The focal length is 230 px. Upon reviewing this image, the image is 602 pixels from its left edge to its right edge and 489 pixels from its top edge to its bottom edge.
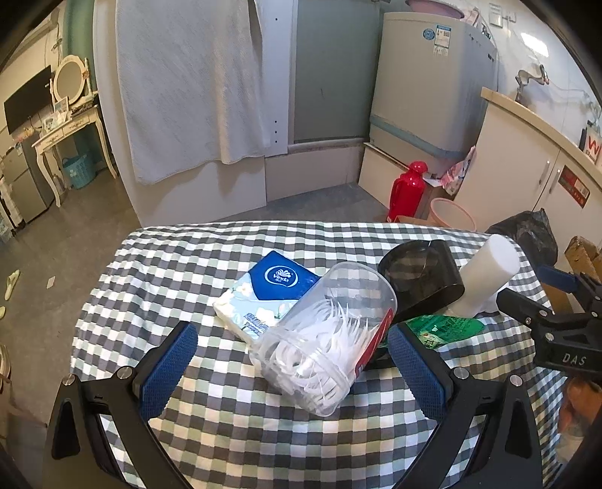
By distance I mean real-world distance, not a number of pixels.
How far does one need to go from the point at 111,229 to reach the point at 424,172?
162.8 cm

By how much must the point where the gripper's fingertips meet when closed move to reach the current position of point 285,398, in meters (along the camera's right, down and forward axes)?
(-0.005, 0.059, 0.005)

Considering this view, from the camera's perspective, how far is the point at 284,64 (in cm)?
69.2

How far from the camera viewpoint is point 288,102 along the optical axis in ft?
2.731

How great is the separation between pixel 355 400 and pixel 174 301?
0.541 feet

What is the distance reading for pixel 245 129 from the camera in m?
0.774

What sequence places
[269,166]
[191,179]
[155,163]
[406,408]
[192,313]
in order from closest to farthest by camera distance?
[406,408]
[192,313]
[155,163]
[191,179]
[269,166]

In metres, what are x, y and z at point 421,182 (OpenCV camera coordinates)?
(0.531, -0.312, 0.810)

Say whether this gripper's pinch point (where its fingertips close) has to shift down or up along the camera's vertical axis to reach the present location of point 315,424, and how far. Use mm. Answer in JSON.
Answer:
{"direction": "down", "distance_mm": 75}

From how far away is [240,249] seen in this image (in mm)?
221

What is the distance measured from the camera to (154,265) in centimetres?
20.1

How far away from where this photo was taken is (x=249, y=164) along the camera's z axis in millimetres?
934

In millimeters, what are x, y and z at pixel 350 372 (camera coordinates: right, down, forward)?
(31, 61, 111)

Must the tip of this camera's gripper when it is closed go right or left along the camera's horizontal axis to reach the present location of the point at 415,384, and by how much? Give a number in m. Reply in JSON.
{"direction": "right", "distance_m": 0.051}

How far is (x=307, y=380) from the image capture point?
110 millimetres

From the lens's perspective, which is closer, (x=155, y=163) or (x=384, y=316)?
(x=384, y=316)

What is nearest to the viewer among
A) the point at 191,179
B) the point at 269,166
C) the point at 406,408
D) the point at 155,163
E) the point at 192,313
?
the point at 406,408

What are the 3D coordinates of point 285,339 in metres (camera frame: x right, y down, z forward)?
(-0.004, 0.044, 0.120)

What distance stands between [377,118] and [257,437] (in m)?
1.261

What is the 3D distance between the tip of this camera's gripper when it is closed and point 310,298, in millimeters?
23

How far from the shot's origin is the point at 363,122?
105.5 cm

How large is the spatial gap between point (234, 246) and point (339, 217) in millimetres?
937

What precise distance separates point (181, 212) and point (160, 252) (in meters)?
0.832

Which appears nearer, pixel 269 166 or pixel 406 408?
pixel 406 408

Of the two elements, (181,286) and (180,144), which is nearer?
(181,286)

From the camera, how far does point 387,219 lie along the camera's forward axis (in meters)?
1.000

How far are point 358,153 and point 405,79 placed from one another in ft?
1.738
